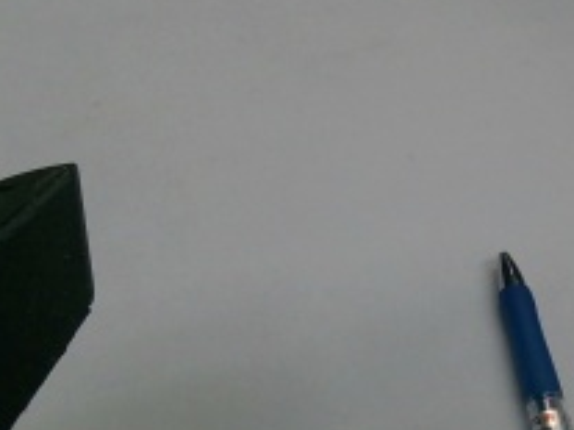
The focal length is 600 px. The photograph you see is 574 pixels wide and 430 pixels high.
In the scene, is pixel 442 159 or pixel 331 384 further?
pixel 442 159

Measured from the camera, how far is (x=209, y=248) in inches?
8.48

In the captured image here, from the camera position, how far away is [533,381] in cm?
18.2

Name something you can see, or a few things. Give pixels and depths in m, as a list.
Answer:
- pen (539, 381): 0.181 m

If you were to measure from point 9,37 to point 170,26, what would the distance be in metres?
0.071

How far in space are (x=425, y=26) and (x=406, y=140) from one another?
93 millimetres

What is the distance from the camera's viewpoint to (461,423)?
182mm

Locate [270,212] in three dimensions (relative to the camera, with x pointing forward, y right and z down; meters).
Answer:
(0.228, -0.006, -0.001)

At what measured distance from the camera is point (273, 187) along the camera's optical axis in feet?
0.770

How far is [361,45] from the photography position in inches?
11.73

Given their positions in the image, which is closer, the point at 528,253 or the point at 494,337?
the point at 494,337

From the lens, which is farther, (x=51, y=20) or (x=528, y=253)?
(x=51, y=20)

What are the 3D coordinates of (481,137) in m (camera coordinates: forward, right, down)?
(0.263, 0.088, -0.035)

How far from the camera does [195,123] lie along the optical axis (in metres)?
0.254

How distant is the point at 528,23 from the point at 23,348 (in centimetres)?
32.7

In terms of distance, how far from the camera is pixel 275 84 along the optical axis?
0.273m

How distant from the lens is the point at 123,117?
0.252m

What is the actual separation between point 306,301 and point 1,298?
0.140 meters
